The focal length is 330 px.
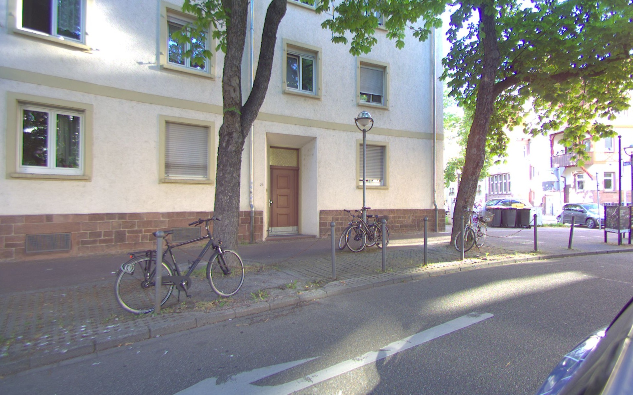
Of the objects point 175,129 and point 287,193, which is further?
point 287,193

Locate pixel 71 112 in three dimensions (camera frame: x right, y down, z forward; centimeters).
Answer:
(-575, -188, 782)

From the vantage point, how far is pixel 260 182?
10.4 meters

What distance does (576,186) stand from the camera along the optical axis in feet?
117

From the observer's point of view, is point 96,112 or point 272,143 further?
point 272,143

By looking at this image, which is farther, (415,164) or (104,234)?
(415,164)

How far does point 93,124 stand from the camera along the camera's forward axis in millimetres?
7931

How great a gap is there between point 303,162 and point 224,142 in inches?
226

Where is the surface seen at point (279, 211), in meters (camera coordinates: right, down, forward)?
(-1.16, 0.60, 11.55)

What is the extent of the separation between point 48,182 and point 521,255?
11.4m

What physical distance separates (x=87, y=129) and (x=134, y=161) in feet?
3.96

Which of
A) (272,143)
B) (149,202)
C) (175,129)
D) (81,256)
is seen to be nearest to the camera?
(81,256)

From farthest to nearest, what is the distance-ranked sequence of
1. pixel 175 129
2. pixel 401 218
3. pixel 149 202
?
1. pixel 401 218
2. pixel 175 129
3. pixel 149 202

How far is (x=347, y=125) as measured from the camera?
1201 centimetres

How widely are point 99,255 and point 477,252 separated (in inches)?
367

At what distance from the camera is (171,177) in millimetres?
8890

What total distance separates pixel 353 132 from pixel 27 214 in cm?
956

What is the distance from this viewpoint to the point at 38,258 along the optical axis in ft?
23.6

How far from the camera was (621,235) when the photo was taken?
517 inches

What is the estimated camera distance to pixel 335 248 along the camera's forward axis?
9.19 metres

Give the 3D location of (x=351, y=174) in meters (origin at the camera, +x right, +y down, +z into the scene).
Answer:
(1.43, -0.69, 12.09)

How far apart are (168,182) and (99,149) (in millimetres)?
1767

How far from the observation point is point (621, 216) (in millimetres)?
10860
